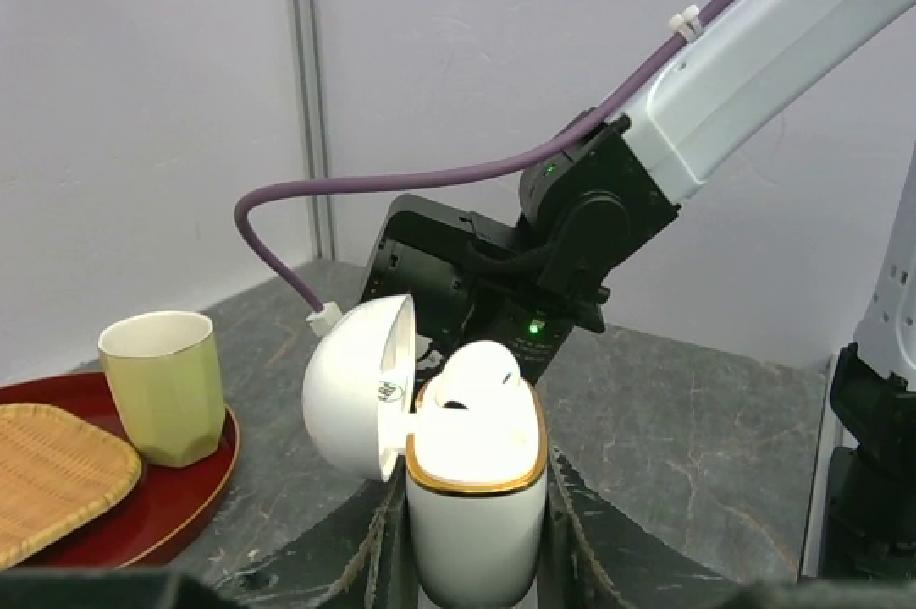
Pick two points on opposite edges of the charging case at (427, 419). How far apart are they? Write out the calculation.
Physical size ≈ 5.2 cm
Edge pixels: (347, 313), (536, 563)
Apparent size = √((536 − 347)² + (563 − 313)²) = 313 px
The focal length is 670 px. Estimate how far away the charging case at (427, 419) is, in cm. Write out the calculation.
Depth = focal length × physical size / apparent size = 670 × 5.2 / 313 = 11.1 cm
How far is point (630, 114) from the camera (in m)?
0.312
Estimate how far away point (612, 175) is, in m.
0.313
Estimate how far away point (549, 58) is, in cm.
75.9
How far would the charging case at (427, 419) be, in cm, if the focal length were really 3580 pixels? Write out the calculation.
Depth = focal length × physical size / apparent size = 3580 × 5.2 / 313 = 59.5 cm
